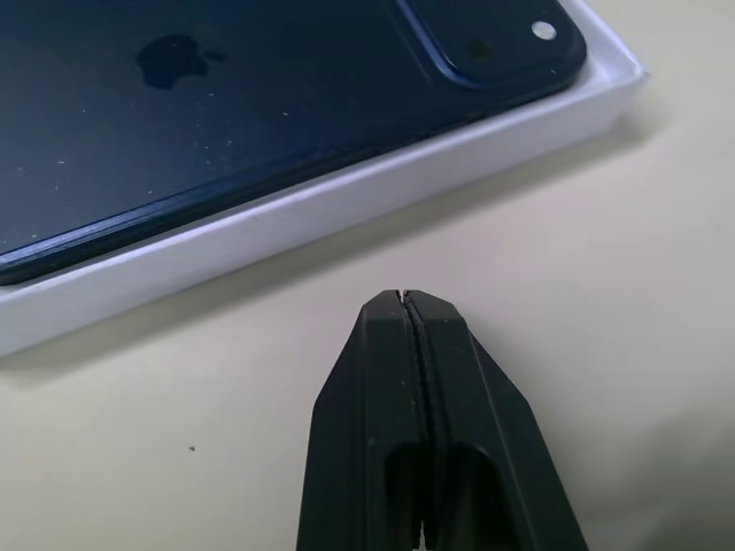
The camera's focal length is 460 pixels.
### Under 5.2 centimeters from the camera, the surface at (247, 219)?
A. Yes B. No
B.

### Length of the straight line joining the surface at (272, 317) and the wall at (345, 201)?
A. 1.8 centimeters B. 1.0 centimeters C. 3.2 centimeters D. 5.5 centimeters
C.

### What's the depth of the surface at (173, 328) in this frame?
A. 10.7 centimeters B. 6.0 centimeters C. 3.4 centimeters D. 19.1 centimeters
A.

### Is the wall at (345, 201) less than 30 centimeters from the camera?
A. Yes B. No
A.

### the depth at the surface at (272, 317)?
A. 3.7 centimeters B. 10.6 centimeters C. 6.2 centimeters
B.

